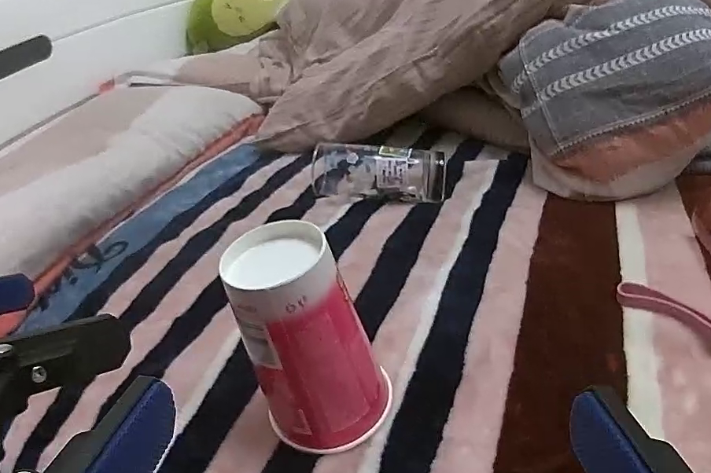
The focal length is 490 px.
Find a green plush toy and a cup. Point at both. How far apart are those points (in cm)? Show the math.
Green plush toy: at (239, 5), depth ≈ 115.6 cm
Cup: at (304, 338), depth ≈ 23.5 cm
Difference across the image ≈ 76.8 cm
Depth difference = 115.6 - 23.5 = 92.1 cm
Distance = √(difference across the image² + depth difference²) = √(76.8² + 92.1²) = 119.9 cm
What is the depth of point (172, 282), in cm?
44.3
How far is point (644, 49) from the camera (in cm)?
39.6
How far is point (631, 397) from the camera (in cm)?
25.6
